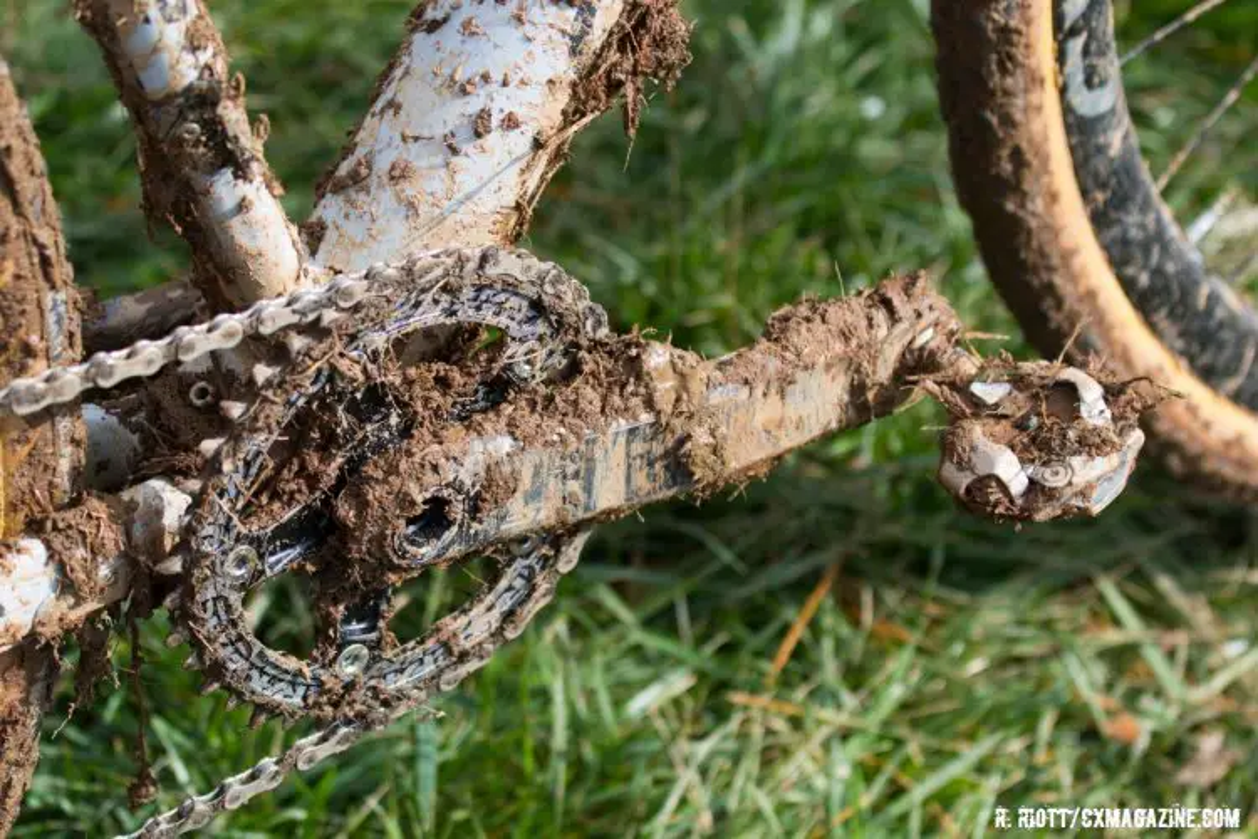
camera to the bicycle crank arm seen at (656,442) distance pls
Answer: 24.7 inches
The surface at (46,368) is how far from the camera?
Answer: 22.4 inches
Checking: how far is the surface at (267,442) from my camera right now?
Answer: 22.6 inches
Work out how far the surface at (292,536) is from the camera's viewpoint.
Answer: 23.8 inches
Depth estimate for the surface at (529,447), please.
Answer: 24.0 inches
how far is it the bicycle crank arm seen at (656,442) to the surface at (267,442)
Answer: 4.5 inches
